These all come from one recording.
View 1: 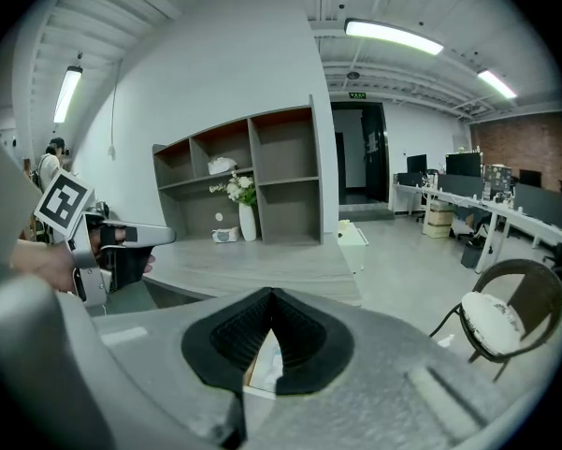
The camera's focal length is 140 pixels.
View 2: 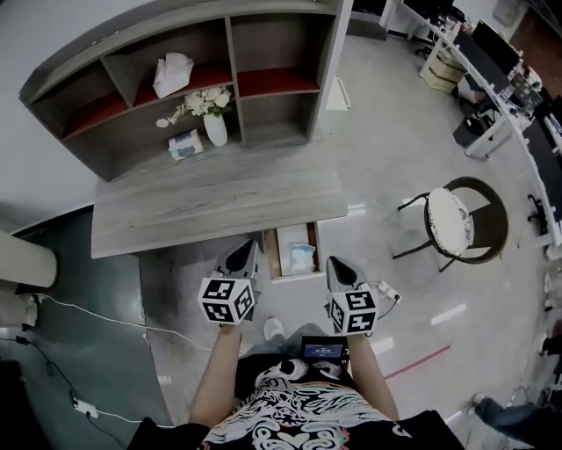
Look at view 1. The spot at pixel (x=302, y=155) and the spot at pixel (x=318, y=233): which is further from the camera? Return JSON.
{"result": "spot at pixel (x=318, y=233)"}
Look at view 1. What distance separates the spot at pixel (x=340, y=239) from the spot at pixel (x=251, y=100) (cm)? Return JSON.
{"result_cm": 103.7}
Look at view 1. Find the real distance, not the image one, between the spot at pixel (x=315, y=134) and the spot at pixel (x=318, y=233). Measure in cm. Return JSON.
{"result_cm": 44.2}
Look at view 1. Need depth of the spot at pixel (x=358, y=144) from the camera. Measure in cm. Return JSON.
{"result_cm": 337.7}
